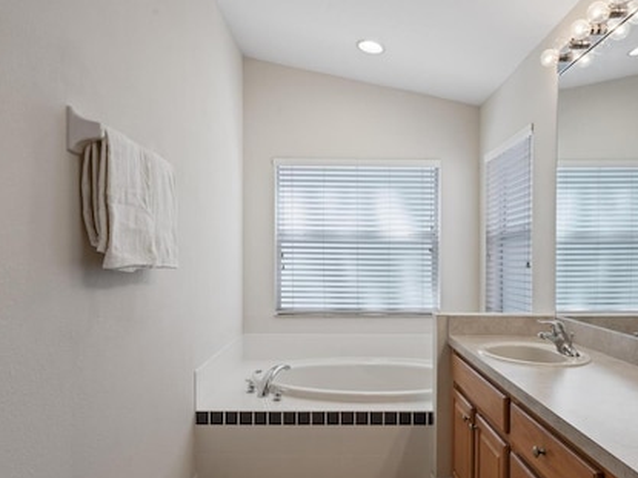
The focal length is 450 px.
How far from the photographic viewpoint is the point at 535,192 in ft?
8.14

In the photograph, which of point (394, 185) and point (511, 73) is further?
point (394, 185)

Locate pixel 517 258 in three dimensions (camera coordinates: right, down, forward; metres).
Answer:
(1.27, 0.13, 2.78)

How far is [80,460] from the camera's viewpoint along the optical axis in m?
1.35

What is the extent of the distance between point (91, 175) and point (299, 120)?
7.65 feet

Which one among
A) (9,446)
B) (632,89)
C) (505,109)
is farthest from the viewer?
(505,109)

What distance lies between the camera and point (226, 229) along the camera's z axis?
3071mm

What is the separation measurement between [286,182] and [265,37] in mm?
1015

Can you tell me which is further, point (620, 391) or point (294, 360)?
point (294, 360)

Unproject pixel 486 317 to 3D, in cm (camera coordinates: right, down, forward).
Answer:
(87, 41, 226)

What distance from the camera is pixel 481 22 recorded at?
7.81 ft

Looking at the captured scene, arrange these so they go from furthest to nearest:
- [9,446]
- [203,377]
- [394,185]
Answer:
1. [394,185]
2. [203,377]
3. [9,446]

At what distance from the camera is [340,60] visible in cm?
326

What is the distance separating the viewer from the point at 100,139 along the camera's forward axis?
1.37 m

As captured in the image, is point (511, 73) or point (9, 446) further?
point (511, 73)

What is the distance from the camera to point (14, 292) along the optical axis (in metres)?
1.10

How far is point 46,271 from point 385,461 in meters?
1.89

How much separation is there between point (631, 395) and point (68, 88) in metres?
1.82

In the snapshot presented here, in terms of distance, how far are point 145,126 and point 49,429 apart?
44.0 inches

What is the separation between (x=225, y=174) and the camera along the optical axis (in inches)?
119

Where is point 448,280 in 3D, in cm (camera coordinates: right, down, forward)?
(102, 33, 347)

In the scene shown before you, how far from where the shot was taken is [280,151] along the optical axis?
140 inches

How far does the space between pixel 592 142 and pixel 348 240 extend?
193 cm
